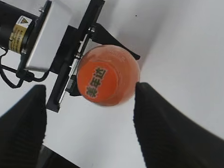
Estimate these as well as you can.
(1) How far does the hand have to reach forward to get level with the printed cap @ (97, 77)?
A. 2 centimetres
B. 7 centimetres
C. 4 centimetres
D. 11 centimetres
Solution: C. 4 centimetres
